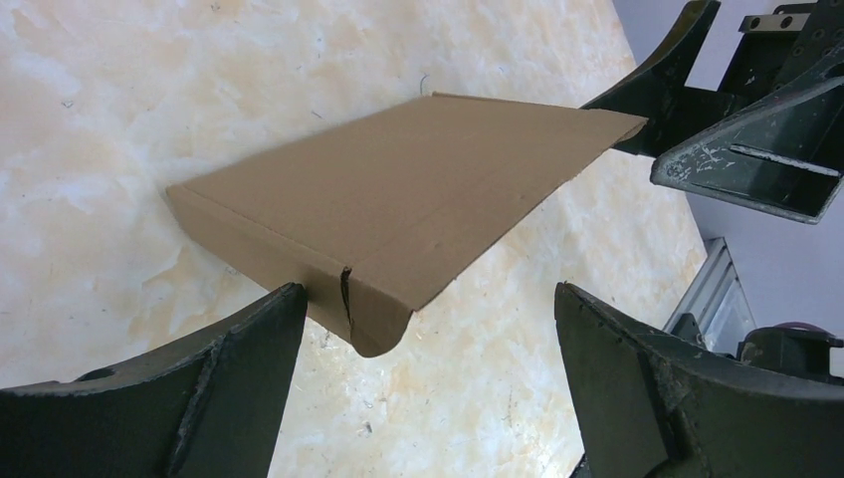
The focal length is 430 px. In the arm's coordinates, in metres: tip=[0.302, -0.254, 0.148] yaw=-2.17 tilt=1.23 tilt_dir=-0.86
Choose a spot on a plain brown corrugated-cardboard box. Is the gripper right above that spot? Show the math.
Plain brown corrugated-cardboard box: at (361, 211)
Where the gripper would land: (297, 321)
Offset right in the image ≈ -0.015 m, ignoring height (the point only appears right of the landing spot because of the viewpoint)
Offset up in the image ≈ 0.035 m
Image right, in the arm's axes = (cos(yaw), sin(yaw)) = (cos(-2.17), sin(-2.17)) = (-0.564, -0.826)
Image up, in the arm's axes = (-sin(yaw), cos(yaw)) = (0.826, -0.564)
Move = offset right · image right + offset up · image up = -0.015 · (-0.564, -0.826) + 0.035 · (0.826, -0.564) = (0.037, -0.007) m
Goal = tip + move = (0.302, -0.254) + (0.037, -0.007) = (0.339, -0.261) m
Length of the move = √(0.037² + (-0.007)²) = 0.038 m
Lined up (within 0.02 m)? 0.038 ≥ 0.02, so no
